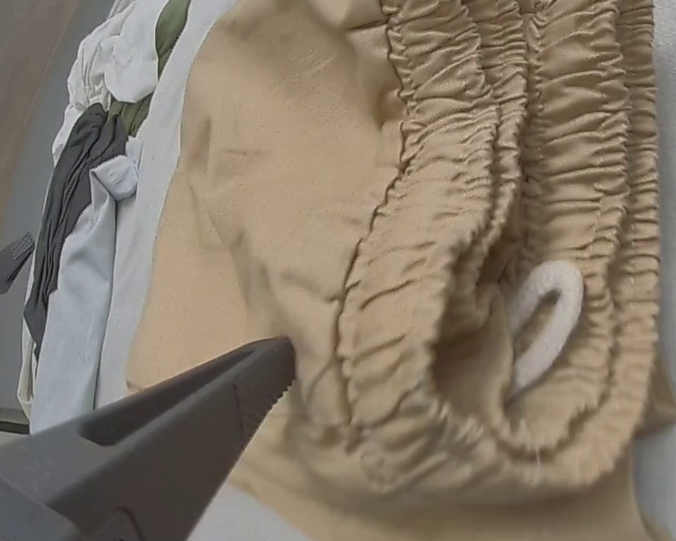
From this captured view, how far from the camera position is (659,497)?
0.083 m

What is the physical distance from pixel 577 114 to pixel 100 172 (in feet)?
1.496

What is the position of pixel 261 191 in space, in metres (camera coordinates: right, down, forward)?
(-0.025, -0.024, 0.140)

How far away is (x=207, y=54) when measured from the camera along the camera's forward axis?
198 millimetres

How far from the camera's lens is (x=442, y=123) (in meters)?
0.093

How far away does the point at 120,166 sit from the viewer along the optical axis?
0.426 meters

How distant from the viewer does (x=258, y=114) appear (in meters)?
0.159

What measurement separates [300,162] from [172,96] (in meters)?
0.319

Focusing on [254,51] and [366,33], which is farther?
[254,51]

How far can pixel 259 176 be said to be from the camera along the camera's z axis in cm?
14.6

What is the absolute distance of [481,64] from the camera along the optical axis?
0.293ft

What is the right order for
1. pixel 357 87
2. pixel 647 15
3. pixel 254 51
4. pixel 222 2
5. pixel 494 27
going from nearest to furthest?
pixel 647 15 → pixel 494 27 → pixel 357 87 → pixel 254 51 → pixel 222 2

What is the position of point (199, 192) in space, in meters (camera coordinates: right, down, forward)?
(-0.062, -0.031, 0.191)

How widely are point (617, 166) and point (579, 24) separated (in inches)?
1.39

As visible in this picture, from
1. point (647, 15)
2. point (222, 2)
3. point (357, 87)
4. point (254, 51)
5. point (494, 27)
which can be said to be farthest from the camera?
point (222, 2)

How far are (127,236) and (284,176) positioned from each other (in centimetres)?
33.7

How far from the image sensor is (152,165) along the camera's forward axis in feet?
1.292

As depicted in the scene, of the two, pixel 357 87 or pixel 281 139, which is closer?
pixel 357 87

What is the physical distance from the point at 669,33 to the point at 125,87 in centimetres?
54.8

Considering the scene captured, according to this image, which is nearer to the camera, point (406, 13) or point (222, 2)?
point (406, 13)

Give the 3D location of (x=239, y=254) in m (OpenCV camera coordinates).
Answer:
(-0.030, -0.004, 0.137)

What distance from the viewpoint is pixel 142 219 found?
39.2cm

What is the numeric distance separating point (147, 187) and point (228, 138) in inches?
10.52
